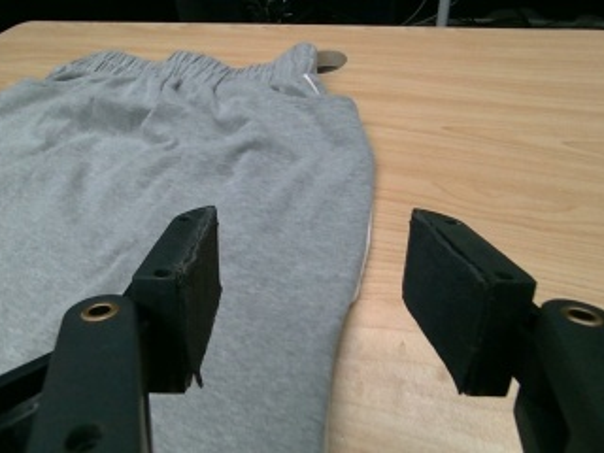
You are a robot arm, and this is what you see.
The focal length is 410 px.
Prompt: What's the distance between the table seen at (520, 133) and the skirt seen at (114, 161)? I need it in centimetres. A rough figure will do. Use a full sentence.
Response: The distance from the table seen at (520, 133) to the skirt seen at (114, 161) is 30 centimeters.

Prompt: Can you tell if the skirt seen at (114, 161) is more than 40 centimeters away from the camera? (Y/N)
Response: N

Prompt: Depth to the surface at (238, 401), please. I need it in centimetres. A rough figure will do. Use a full sentence.
Response: From the lens, the surface at (238, 401) is about 18 centimeters away.

Prompt: Depth estimate for the table seen at (520, 133), please. I need it in centimetres. A rough figure will do. Use a full sentence.
Response: Seen from the camera, the table seen at (520, 133) lies at a depth of 29 centimeters.

Prompt: What depth does the camera see the surface at (419, 282) at? I need it in centimetres. A rough figure will do. Use a full sentence.
Response: Measured from the camera, the surface at (419, 282) is 10 centimeters away.

Prompt: Is the surface at (314, 138) farther from the camera than the surface at (603, 306), or is it the other way around? Use a full sentence.
Response: Of the two, the surface at (314, 138) and the surface at (603, 306), the farther is the surface at (314, 138).

